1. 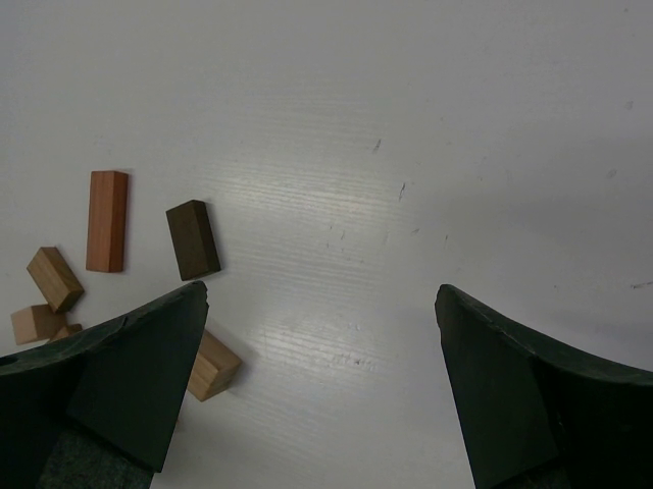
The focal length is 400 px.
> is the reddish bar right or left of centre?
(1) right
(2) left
(2) left
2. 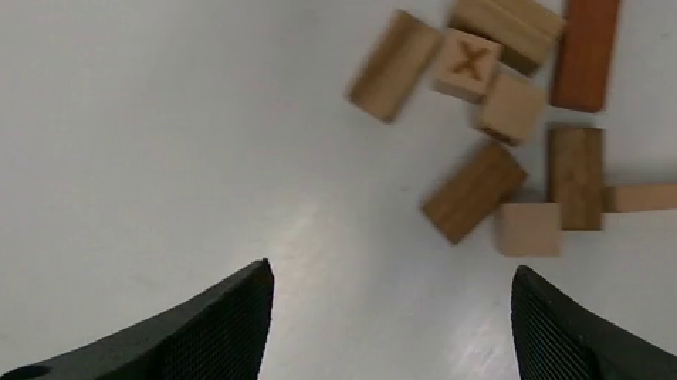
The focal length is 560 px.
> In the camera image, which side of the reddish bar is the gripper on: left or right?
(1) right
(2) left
(2) left
